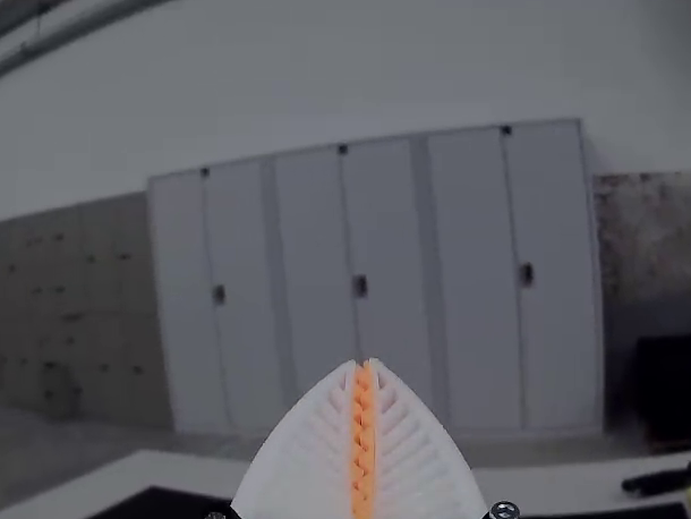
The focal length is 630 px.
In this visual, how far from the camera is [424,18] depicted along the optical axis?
411.3 cm

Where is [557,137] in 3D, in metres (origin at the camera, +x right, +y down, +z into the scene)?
(1.206, -0.699, 3.328)

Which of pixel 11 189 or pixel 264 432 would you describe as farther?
pixel 11 189

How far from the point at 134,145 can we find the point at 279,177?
179.6cm

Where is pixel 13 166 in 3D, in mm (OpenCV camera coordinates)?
(-3502, -1004, 5625)

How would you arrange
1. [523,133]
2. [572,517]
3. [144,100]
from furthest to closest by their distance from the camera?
[144,100], [523,133], [572,517]

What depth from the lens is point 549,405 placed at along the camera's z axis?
341.5 centimetres

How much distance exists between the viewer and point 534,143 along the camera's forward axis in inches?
133.05

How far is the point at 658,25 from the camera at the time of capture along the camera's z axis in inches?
139.40

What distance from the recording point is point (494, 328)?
11.522 ft

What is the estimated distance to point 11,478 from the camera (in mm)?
3174

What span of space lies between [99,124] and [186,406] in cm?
268.2

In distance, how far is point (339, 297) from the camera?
150.91 inches

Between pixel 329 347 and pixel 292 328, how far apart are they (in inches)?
10.57

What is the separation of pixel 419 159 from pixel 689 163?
1.854 m

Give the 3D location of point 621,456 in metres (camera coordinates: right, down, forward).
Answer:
(1.490, 1.055, 2.929)

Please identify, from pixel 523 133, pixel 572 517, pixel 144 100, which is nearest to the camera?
pixel 572 517

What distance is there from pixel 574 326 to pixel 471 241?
78.0 cm

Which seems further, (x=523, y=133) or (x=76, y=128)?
(x=76, y=128)

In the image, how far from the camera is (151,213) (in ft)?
14.177

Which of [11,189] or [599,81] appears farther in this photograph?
[11,189]

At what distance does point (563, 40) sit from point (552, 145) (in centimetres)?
100.9

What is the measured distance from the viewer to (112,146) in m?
5.083
